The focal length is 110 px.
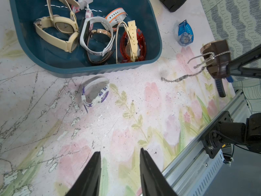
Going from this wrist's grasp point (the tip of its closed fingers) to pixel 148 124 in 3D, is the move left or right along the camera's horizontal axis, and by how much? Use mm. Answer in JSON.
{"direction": "right", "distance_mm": 50}

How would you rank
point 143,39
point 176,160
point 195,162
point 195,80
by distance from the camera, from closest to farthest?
point 143,39
point 176,160
point 195,162
point 195,80

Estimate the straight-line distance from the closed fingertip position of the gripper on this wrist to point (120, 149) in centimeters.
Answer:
14.6

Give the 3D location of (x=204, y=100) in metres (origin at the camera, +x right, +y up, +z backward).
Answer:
(0.258, -0.007, -0.412)

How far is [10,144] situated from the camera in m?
0.15

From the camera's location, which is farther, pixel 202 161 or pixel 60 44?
pixel 202 161

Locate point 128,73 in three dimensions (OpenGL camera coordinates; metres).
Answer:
(-0.008, 0.057, -0.267)

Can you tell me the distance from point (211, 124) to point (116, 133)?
1.146ft

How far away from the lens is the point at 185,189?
0.990 feet

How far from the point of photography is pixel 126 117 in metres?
0.25

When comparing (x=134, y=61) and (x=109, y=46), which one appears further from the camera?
(x=134, y=61)

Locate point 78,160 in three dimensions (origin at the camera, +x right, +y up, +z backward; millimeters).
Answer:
(-93, -103, -189)

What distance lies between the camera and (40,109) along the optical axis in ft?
0.56

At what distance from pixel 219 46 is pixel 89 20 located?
0.23 meters

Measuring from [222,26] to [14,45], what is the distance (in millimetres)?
765

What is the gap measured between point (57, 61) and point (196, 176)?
436 mm

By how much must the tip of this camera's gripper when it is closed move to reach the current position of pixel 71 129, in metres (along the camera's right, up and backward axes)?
(-0.099, -0.004, -0.094)

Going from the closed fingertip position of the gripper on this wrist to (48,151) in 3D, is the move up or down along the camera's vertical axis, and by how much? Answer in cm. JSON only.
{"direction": "down", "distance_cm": 3.4}

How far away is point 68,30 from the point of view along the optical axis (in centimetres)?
18.5

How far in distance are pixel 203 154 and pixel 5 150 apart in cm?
46.4

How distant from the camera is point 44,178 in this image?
0.532ft

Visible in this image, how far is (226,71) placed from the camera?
0.652ft

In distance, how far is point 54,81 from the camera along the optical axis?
0.19m

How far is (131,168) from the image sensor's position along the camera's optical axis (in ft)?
0.78

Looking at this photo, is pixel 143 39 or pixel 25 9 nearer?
pixel 25 9

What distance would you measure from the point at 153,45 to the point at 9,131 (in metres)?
0.30

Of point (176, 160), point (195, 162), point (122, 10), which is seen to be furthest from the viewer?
point (195, 162)
